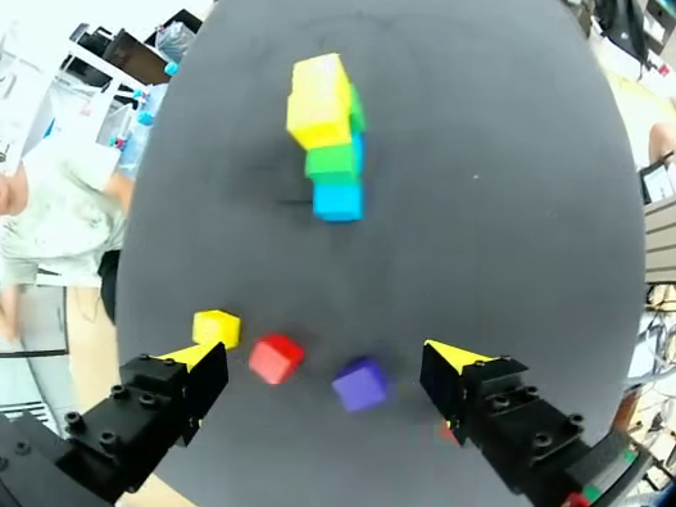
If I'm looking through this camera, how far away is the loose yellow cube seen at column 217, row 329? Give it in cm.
22.1 centimetres from the camera.
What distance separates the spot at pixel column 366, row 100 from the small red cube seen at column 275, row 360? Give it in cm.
It's about 25.0 centimetres.
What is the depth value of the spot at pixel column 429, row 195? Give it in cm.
About 20.9 centimetres from the camera.
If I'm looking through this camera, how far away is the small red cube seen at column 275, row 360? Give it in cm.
Depth: 20.2 centimetres.
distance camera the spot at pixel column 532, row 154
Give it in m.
The depth is 0.183 metres.
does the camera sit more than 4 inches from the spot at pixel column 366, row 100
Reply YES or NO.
YES
